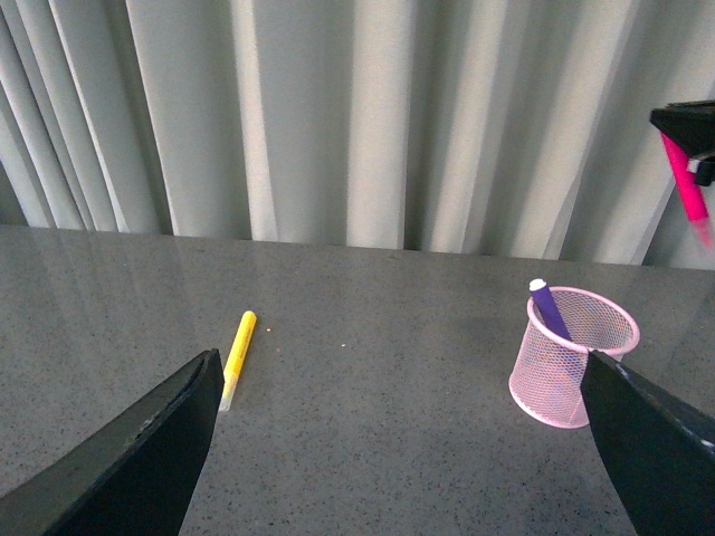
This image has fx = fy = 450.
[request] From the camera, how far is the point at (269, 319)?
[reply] The point at (269, 319) sits about 516 mm away.
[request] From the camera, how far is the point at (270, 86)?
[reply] The point at (270, 86) sits about 546 mm away.
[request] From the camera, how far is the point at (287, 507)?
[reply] The point at (287, 507) sits about 326 mm away.
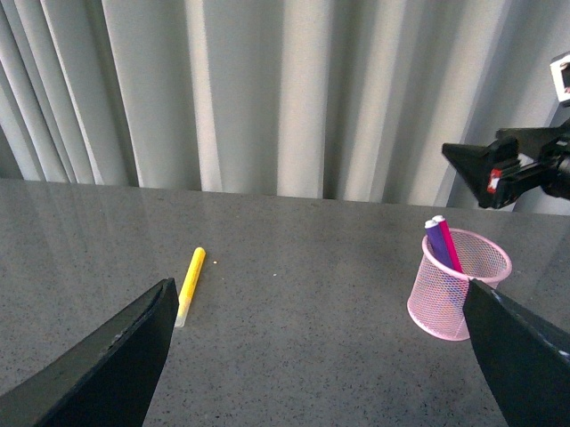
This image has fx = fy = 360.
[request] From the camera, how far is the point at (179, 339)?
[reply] The point at (179, 339) sits about 384 mm away.
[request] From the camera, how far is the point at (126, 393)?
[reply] The point at (126, 393) sits about 74 mm away.
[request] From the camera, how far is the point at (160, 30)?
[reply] The point at (160, 30) sits about 548 mm away.
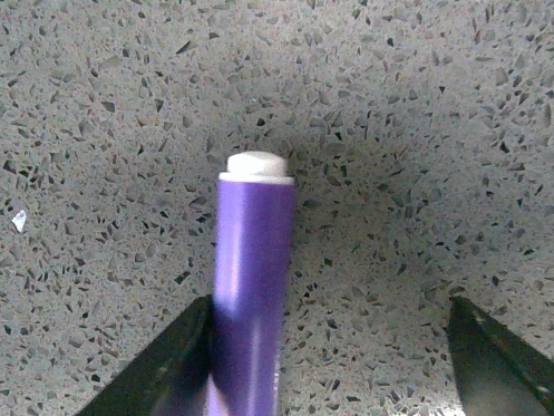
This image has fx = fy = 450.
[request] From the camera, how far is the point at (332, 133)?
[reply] The point at (332, 133) sits about 100 mm away.
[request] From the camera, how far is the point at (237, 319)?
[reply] The point at (237, 319) sits about 90 mm away.
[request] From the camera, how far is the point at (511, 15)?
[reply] The point at (511, 15) sits about 97 mm away.
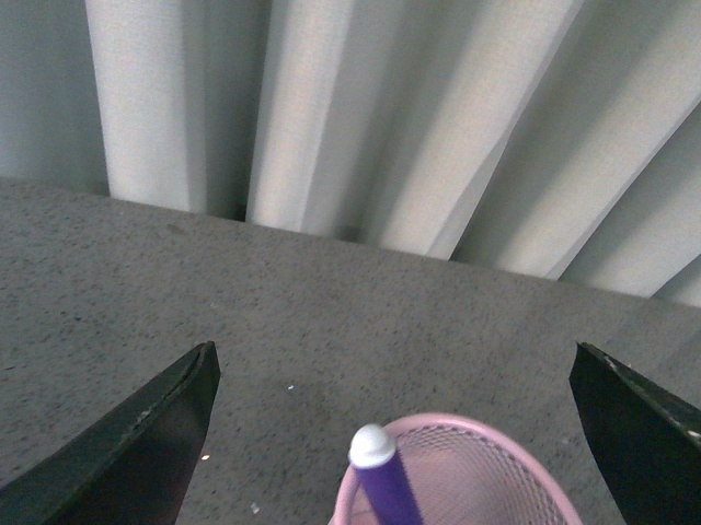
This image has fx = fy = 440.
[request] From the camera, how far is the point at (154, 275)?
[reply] The point at (154, 275) sits about 317 mm away.
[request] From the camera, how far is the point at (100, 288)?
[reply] The point at (100, 288) sits about 295 mm away.
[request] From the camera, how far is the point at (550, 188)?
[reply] The point at (550, 188) sits about 398 mm away.
